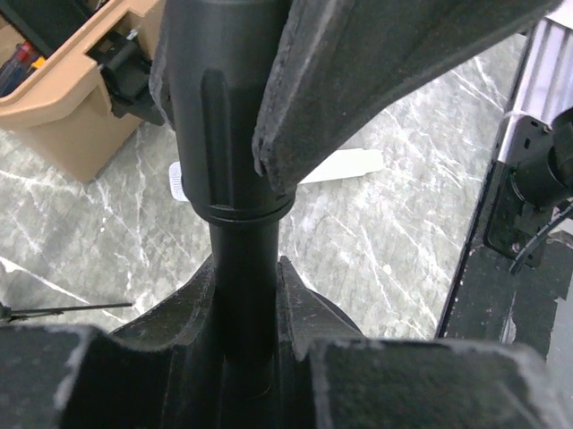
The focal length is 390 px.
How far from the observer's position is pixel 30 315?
1.146ft

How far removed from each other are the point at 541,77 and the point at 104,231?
61.2cm

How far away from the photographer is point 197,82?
0.067m

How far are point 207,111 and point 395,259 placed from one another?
1.300ft

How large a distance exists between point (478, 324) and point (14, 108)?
18.28 inches

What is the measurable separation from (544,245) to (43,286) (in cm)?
55.3

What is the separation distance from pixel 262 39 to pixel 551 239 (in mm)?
526

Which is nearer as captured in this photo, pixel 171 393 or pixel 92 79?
pixel 171 393

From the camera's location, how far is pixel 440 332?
1.383 ft

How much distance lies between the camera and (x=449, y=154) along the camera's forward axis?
49.2 cm

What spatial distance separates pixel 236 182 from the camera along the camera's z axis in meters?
0.079

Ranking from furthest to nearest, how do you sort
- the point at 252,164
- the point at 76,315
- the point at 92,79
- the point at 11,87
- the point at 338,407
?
the point at 11,87, the point at 76,315, the point at 92,79, the point at 252,164, the point at 338,407

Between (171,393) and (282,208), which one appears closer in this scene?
(171,393)

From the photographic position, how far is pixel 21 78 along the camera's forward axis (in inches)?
15.23

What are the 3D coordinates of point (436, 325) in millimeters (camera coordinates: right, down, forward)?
(161, 120, 420)

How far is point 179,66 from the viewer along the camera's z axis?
67 millimetres

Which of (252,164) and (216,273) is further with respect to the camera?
(216,273)

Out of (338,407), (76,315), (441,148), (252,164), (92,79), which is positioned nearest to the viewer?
(338,407)

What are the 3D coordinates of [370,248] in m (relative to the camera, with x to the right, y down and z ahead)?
(0.093, 0.038, 0.434)

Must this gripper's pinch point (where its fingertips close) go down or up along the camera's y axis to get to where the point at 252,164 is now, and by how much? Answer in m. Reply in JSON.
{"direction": "up", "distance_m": 0.028}

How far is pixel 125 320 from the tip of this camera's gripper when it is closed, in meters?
0.274

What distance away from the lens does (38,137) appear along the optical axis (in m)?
0.283

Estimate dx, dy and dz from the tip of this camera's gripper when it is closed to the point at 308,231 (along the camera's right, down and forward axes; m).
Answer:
(0.036, 0.001, 0.278)

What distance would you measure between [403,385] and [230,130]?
5.3 cm

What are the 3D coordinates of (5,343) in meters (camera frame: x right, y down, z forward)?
(-0.025, 0.012, 0.033)

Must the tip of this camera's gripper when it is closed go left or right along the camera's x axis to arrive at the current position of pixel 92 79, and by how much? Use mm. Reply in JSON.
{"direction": "left", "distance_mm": 121}

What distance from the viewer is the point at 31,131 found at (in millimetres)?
274
